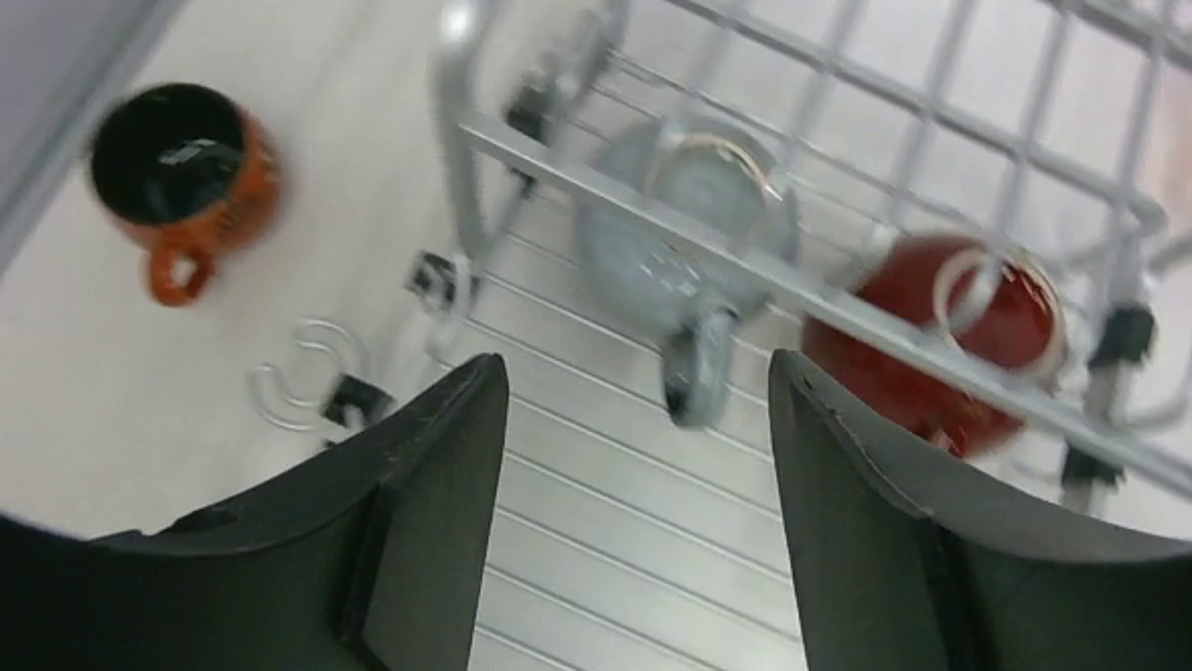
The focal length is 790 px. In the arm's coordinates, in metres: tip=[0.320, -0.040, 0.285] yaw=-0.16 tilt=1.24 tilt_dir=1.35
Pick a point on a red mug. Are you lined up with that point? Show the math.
Red mug: at (919, 280)
Where the gripper would land if lowered straight down: (553, 495)
Offset right in the picture ≈ 0.141 m
Offset up in the picture ≈ 0.078 m
Picture right, in the arm's axes = (cos(yaw), sin(yaw)) = (cos(-0.16), sin(-0.16)) = (0.987, -0.159)
Picture up, in the arm's axes = (-sin(yaw), cos(yaw)) = (0.159, 0.987)
Move = offset right * picture right + offset up * picture up = 0.141 * (0.987, -0.159) + 0.078 * (0.159, 0.987) = (0.152, 0.055) m
Goal = tip + move = (0.320, -0.040) + (0.152, 0.055) = (0.472, 0.015) m
Distance to move = sqrt(0.152^2 + 0.055^2) = 0.162 m
Lined up (within 0.02 m)? 0.162 >= 0.02, so no
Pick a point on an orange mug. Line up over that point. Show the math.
Orange mug: at (181, 159)
Where the gripper would land if lowered straight down: (553, 495)
Offset right in the picture ≈ -0.190 m
Offset up in the picture ≈ 0.152 m
Picture right, in the arm's axes = (cos(yaw), sin(yaw)) = (cos(-0.16), sin(-0.16)) = (0.987, -0.159)
Picture up, in the arm's axes = (-sin(yaw), cos(yaw)) = (0.159, 0.987)
Move = offset right * picture right + offset up * picture up = -0.190 * (0.987, -0.159) + 0.152 * (0.159, 0.987) = (-0.163, 0.180) m
Goal = tip + move = (0.320, -0.040) + (-0.163, 0.180) = (0.157, 0.140) m
Distance to move = sqrt((-0.163)^2 + 0.180^2) = 0.243 m
Lined up already (within 0.02 m)? 0.243 >= 0.02, so no
